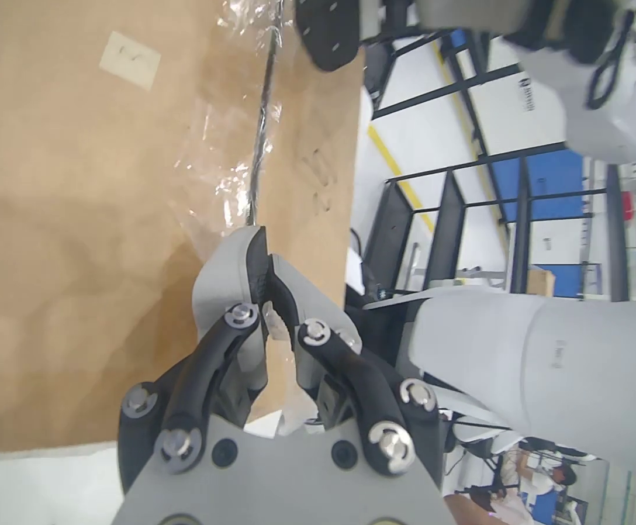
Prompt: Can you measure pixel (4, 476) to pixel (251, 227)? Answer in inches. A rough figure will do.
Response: 11

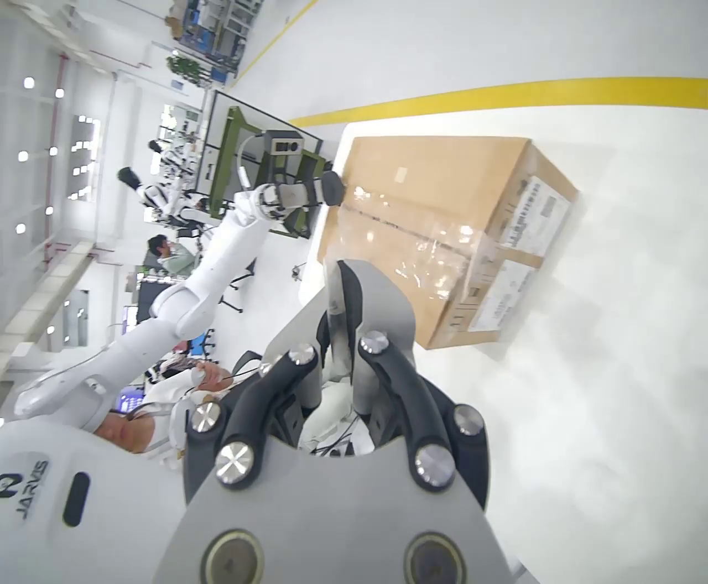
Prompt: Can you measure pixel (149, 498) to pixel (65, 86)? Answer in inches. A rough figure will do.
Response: 316

